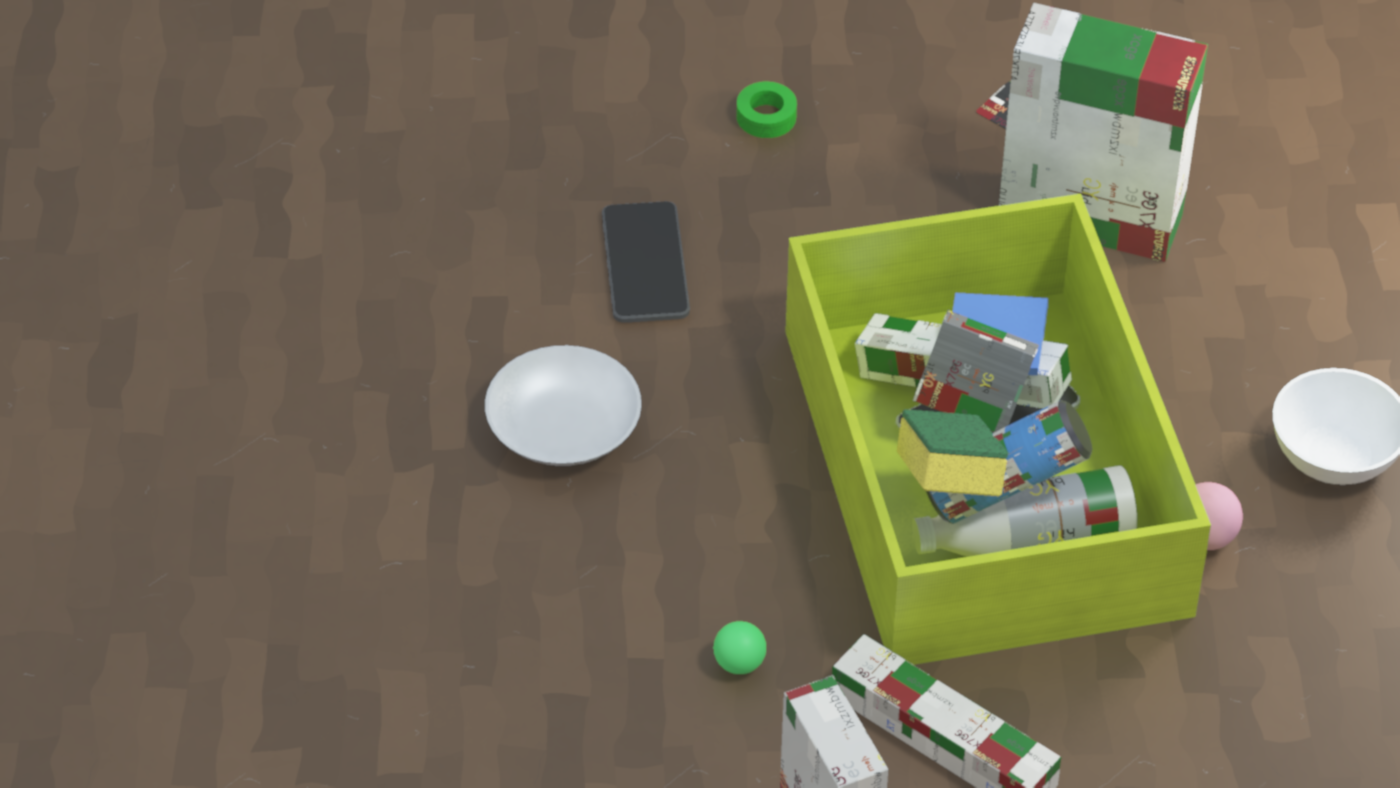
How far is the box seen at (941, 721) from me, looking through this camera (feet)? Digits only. 10
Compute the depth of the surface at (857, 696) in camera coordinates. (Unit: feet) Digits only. 10
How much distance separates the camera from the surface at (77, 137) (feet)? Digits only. 12
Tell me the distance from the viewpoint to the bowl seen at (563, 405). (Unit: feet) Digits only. 11
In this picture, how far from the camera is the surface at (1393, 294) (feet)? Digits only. 11
